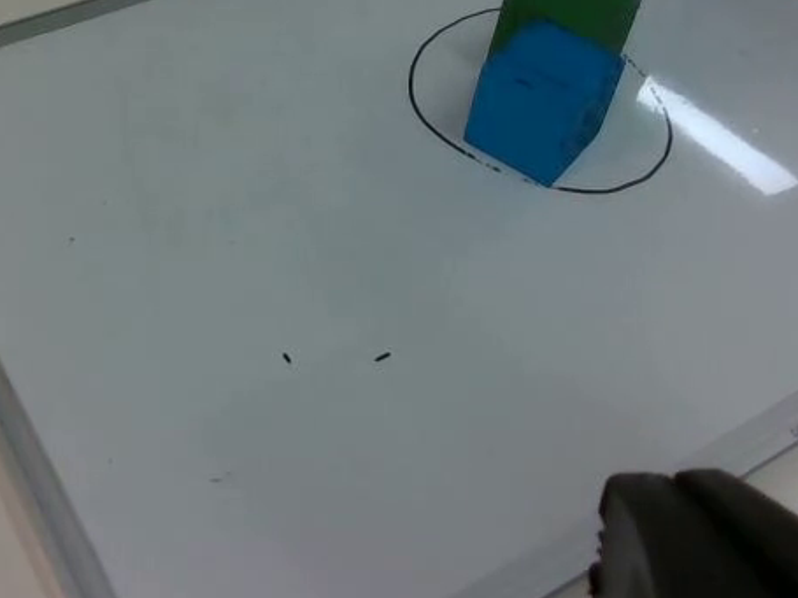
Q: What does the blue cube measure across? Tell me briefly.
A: My estimate is 65 millimeters.
